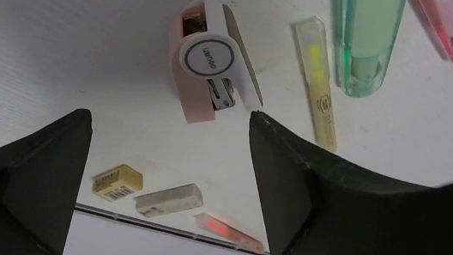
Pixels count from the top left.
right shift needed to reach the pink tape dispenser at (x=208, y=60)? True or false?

True.

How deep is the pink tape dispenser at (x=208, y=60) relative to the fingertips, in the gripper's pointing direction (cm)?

About 1.6 cm.

